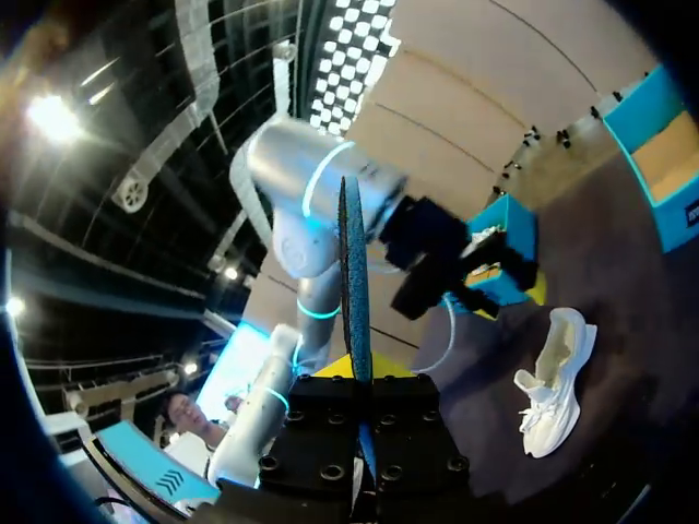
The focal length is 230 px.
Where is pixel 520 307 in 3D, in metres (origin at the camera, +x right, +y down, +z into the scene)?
(0.435, 0.108, 0.532)

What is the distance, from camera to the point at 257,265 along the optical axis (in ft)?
21.378

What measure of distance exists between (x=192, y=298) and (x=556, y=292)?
6.790 m

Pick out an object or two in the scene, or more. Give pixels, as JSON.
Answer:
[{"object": "insole", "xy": [354, 273]}]

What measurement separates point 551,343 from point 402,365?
1914 millimetres

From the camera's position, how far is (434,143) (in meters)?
2.190

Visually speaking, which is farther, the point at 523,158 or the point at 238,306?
the point at 238,306

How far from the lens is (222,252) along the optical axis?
5251 mm

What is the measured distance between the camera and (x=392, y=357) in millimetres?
2052

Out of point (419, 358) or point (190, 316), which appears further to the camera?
point (190, 316)

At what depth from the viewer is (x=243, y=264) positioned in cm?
614.7

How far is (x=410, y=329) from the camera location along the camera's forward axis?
2.072 m

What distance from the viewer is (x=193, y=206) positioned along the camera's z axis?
3.930m

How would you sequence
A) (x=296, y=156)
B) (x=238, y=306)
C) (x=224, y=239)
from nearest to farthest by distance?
(x=296, y=156)
(x=224, y=239)
(x=238, y=306)

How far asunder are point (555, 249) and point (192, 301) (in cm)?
684.0

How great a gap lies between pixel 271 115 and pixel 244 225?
314.9 centimetres

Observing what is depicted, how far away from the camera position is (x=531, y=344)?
17.04 inches

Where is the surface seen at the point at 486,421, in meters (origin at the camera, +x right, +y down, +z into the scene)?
(0.307, 0.387, 0.425)
